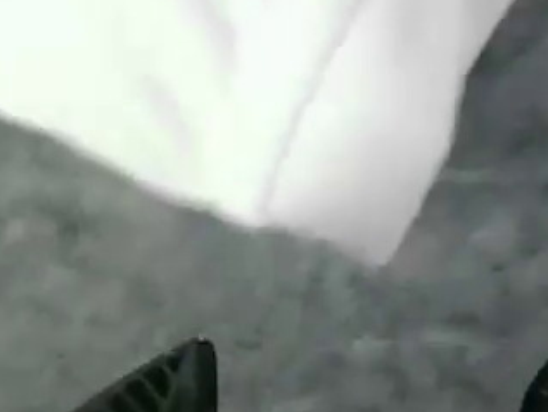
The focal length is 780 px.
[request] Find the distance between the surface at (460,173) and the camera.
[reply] roughly 0.146 m
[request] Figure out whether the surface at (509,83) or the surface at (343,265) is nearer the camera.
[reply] the surface at (509,83)
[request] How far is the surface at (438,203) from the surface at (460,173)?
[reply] roughly 0.008 m
